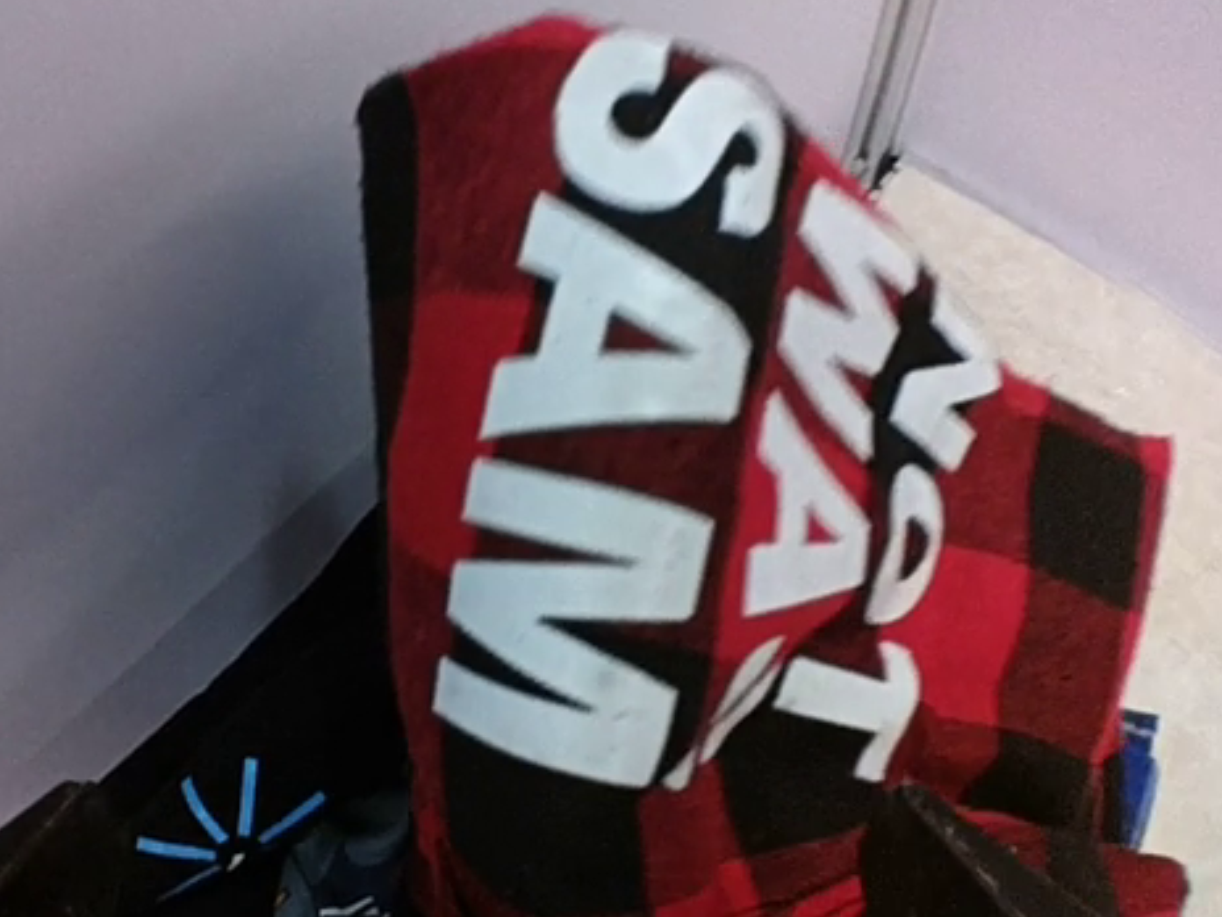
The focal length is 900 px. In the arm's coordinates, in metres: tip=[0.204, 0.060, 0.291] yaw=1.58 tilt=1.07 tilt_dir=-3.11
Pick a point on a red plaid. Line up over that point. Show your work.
Red plaid: at (670, 876)
Spot straight below the gripper: (497, 874)
Gap right in the picture ≈ 0.026 m
Gap up in the picture ≈ 0.000 m
Picture right, in the arm's axes = (cos(yaw), sin(yaw)) = (cos(1.58), sin(1.58)) = (-0.009, 1.000)
Picture up, in the arm's axes = (-sin(yaw), cos(yaw)) = (-1.000, -0.009)
Move = gap right · picture right + gap up · picture up = 0.026 · (-0.009, 1.000) + 0.000 · (-1.000, -0.009) = (0.000, 0.026) m
Goal = tip + move = (0.204, 0.060) + (0.000, 0.026) = (0.204, 0.086) m
Length of the move = √(0.000² + 0.026²) = 0.026 m
Lined up to begin with (within 0.02 m)? 0.026 ≥ 0.02, so no
